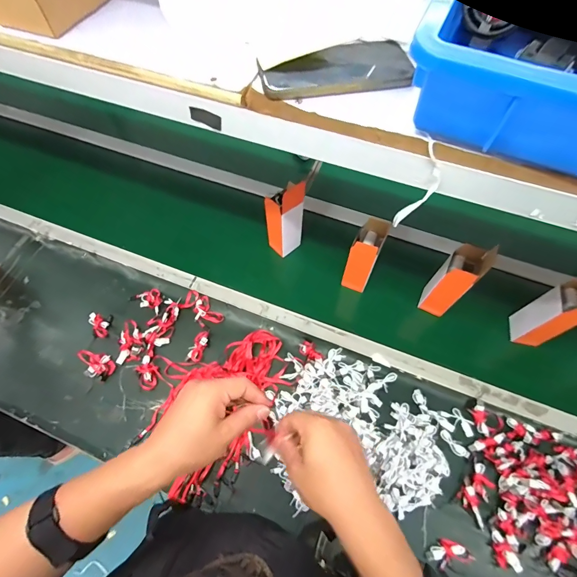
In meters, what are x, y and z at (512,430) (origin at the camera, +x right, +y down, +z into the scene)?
(0.459, 0.292, 0.704)

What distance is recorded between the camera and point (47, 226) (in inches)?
38.57

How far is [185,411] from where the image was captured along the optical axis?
0.36 metres

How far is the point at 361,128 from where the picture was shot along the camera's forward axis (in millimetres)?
340

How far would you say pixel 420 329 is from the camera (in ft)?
3.17

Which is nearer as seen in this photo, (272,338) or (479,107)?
(479,107)

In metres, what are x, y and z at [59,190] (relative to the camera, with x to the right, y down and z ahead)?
(-0.856, -0.366, 1.283)

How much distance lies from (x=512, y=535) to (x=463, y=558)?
9.9 centimetres

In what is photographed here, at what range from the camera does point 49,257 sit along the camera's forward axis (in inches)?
36.84

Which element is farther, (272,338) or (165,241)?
(165,241)

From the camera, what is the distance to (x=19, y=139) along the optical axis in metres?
1.15

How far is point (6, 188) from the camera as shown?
121.8cm

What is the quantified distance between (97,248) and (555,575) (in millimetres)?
1225

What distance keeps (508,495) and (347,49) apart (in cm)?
78.6

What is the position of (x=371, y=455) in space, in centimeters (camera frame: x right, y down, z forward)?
(15.2, 30.7, 63.0)

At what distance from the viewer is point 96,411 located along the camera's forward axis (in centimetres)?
75.0

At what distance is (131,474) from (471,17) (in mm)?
522

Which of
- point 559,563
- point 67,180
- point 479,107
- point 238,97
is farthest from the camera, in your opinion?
point 67,180

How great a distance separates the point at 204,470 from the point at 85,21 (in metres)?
0.74

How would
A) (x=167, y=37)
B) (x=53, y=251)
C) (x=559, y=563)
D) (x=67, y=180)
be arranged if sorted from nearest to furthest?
(x=167, y=37)
(x=559, y=563)
(x=53, y=251)
(x=67, y=180)

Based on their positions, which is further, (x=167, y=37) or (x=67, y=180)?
(x=67, y=180)

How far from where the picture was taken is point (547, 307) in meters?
0.68

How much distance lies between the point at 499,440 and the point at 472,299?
13.12 inches
